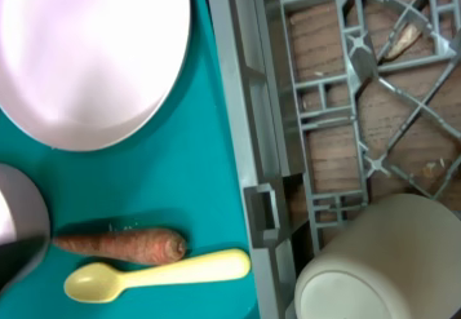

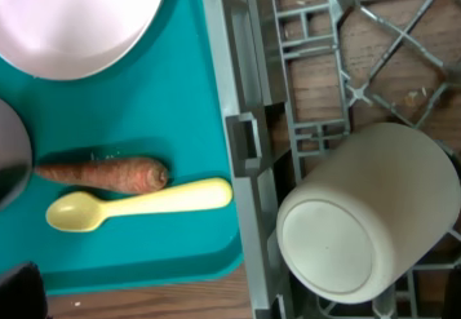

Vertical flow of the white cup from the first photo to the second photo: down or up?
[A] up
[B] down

[A]

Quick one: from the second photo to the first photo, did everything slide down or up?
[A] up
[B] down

[B]

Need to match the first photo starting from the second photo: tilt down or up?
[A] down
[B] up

[B]

